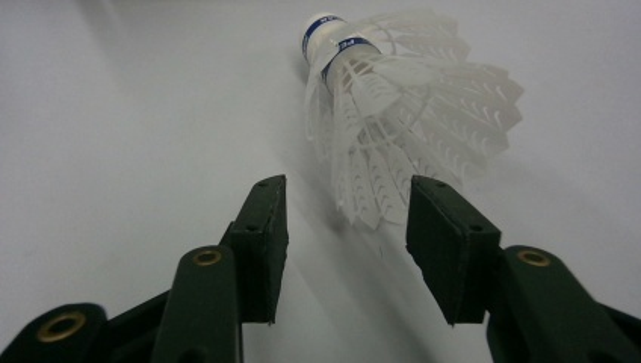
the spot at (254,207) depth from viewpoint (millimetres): 79
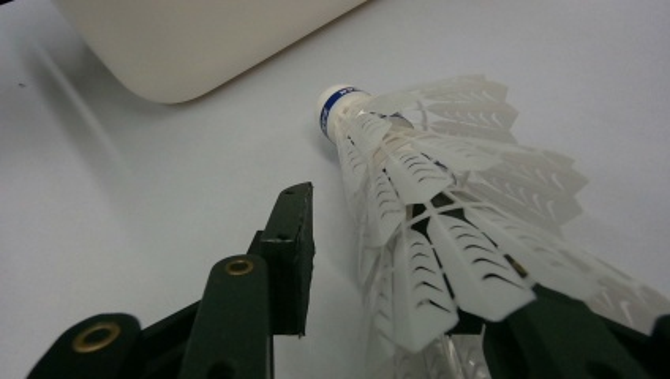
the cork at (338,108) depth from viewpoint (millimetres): 144
